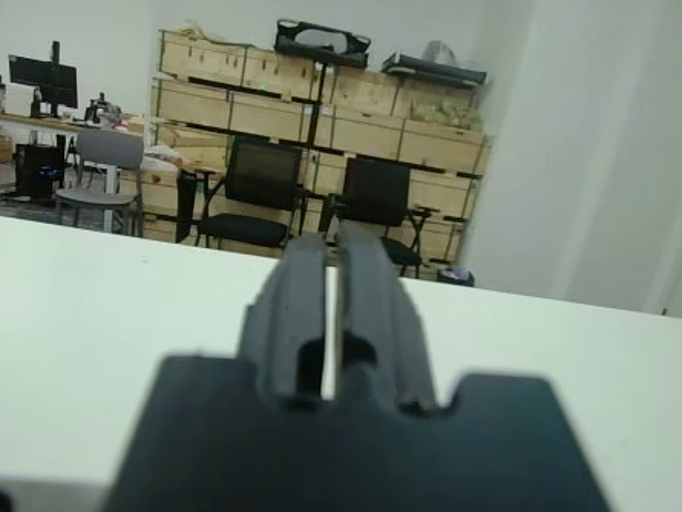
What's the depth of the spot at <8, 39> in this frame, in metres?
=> 3.44 metres
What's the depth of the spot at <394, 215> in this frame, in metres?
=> 2.77 metres
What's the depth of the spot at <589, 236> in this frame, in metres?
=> 2.91 metres
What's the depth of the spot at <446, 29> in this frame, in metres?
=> 3.28 metres
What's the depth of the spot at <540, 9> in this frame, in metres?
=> 2.68 metres
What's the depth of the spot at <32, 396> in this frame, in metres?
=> 0.26 metres
